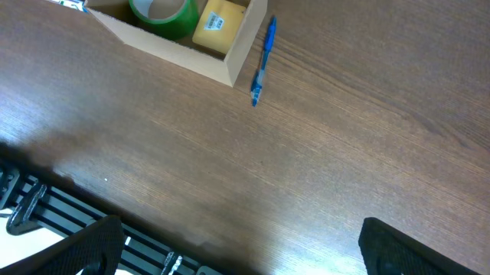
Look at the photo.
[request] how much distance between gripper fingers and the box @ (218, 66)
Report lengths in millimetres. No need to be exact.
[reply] It's 250 millimeters.
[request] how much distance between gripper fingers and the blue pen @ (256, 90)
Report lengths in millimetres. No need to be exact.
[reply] It's 304 millimeters.
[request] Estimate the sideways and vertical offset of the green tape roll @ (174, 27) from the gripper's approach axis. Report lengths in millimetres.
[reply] Shift 103 millimeters left and 67 millimeters up.
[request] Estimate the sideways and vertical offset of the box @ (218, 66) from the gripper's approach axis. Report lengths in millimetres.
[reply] Go 32 millimeters left and 23 millimeters up.
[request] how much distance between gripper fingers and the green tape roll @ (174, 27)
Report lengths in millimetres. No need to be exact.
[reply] It's 349 millimeters.
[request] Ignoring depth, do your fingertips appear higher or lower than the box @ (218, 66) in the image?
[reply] The fingertips are lower in the image.
